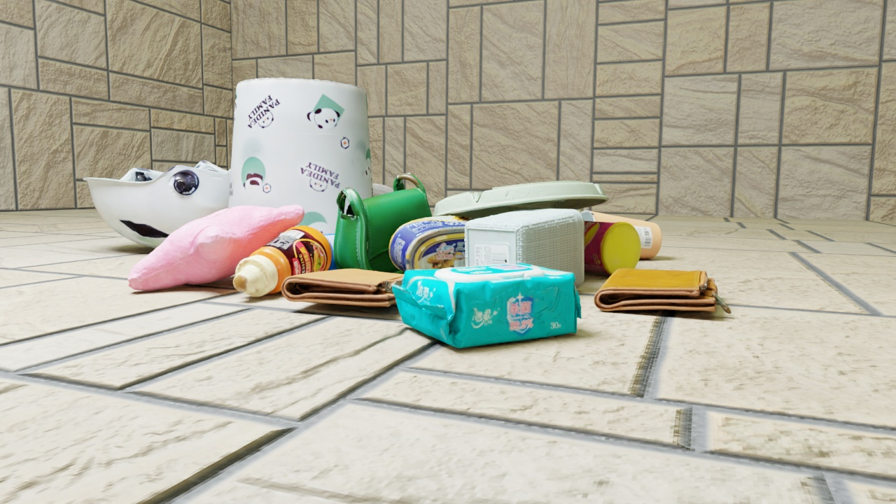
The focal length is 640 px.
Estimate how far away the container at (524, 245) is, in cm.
69.7
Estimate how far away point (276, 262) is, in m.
0.653
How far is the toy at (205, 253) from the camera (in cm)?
73.3
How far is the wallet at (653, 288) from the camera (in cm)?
63.3
